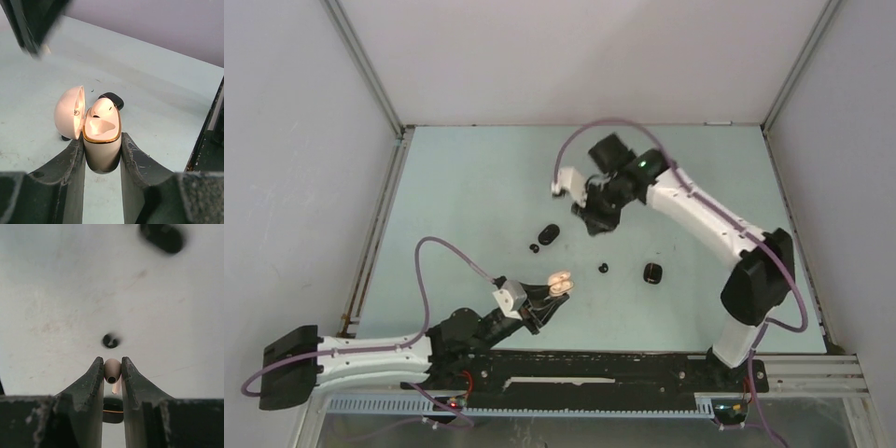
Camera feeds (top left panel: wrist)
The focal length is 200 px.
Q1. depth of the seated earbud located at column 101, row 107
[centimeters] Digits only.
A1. 11.6

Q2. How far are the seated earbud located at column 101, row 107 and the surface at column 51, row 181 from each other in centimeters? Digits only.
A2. 5.8

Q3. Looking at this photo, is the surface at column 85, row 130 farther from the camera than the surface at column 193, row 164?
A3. nope

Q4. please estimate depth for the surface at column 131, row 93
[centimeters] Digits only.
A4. 48.4

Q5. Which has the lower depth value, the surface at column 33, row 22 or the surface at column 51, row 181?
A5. surface at column 51, row 181

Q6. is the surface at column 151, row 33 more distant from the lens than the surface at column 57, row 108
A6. yep

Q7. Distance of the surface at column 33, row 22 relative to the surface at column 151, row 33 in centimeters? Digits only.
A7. 63.1

